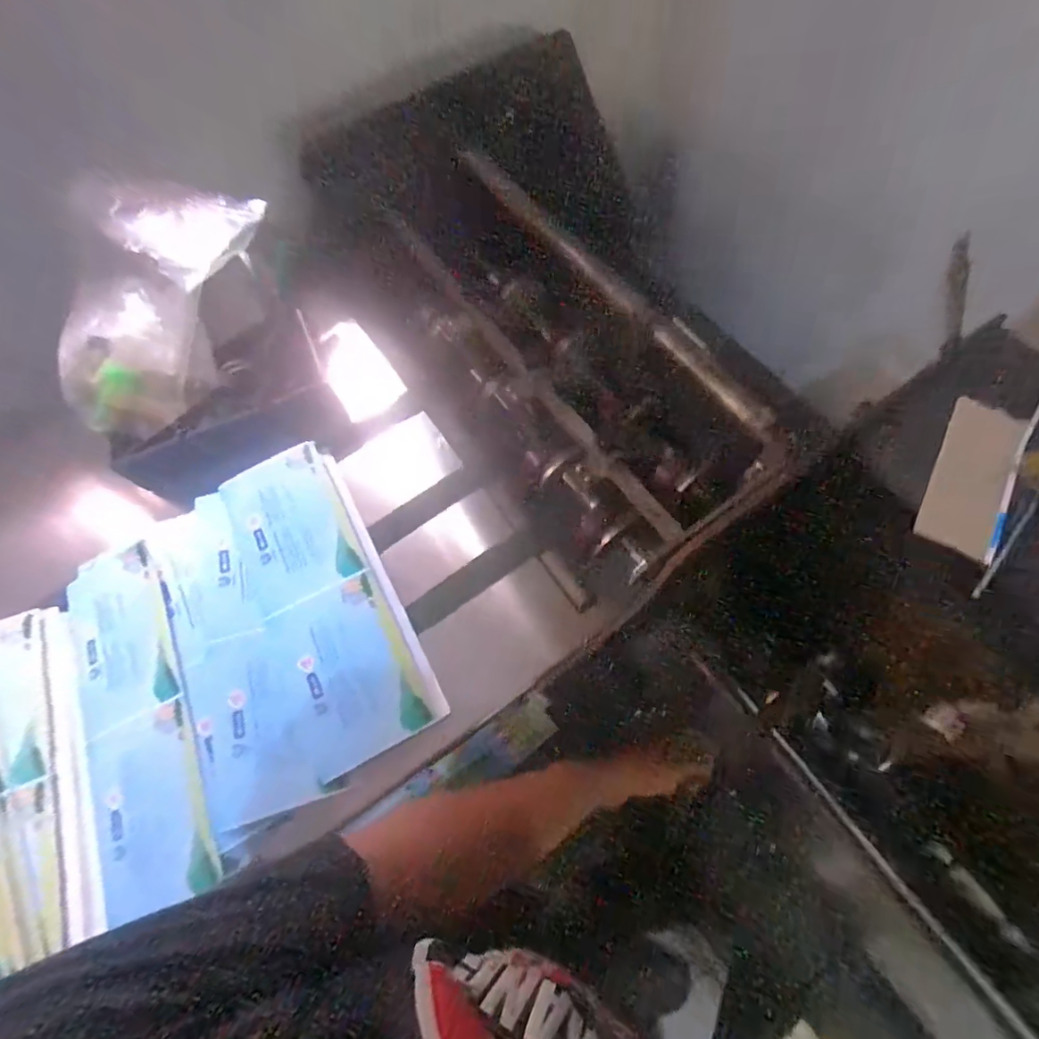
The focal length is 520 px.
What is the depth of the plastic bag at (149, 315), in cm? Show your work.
Endpoints: (126, 181), (126, 450)
Actual span ≈ 26.8 cm
Span in the image = 450 - 181 = 269 px
Distance = focal length · actual span / span in the image = 520 · 26.8 / 269 = 51.8 cm
